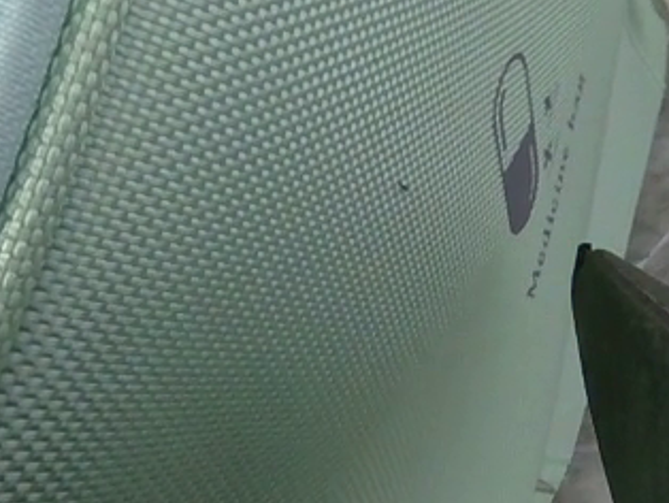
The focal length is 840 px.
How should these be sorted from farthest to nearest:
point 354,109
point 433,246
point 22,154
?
point 433,246, point 354,109, point 22,154

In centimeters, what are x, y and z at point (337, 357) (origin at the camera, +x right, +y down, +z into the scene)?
(0.0, 1.2, 9.8)

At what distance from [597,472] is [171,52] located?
11.75 inches

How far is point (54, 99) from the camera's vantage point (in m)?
0.07

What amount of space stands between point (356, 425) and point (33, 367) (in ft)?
0.16

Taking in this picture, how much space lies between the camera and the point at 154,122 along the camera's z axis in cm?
7.0

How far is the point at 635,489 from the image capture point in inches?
4.64

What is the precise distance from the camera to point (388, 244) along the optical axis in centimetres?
9.9

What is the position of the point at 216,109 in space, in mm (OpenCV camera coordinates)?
(-10, -13, 74)

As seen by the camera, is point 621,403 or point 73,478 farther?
point 621,403

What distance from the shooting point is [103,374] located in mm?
73

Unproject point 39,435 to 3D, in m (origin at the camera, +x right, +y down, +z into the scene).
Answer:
(-0.024, 0.015, 0.070)

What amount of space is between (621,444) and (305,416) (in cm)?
5.4

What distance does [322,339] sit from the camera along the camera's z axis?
0.310ft

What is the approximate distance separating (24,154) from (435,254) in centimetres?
5.8

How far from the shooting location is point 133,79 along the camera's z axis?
6.8 centimetres

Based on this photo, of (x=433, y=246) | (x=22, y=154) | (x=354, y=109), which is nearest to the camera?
(x=22, y=154)

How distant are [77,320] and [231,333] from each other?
1.7 cm

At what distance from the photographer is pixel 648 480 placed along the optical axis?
4.44 inches

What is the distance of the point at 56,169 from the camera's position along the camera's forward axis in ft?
0.22

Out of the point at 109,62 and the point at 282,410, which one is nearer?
the point at 109,62

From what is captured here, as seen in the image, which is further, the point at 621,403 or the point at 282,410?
the point at 621,403
